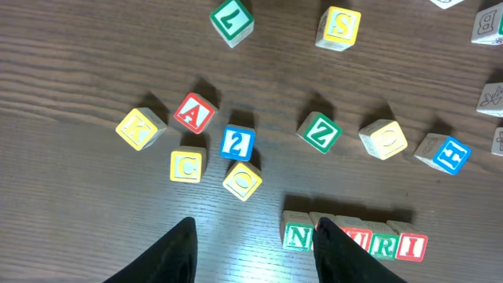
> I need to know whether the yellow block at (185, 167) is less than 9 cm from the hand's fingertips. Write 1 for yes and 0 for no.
0
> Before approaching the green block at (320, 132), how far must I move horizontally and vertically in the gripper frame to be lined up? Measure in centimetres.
right by 6.5 cm and down by 2.8 cm
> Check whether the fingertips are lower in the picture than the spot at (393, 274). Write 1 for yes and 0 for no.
0
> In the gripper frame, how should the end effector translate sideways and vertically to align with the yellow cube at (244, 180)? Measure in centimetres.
left by 0.9 cm and down by 7.3 cm
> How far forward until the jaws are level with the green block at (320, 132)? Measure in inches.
6.1 in
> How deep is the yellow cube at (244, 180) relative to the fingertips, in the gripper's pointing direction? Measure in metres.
0.139 m
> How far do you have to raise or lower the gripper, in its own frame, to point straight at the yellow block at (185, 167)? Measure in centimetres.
down by 6.0 cm
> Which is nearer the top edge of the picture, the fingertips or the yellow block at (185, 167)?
the yellow block at (185, 167)
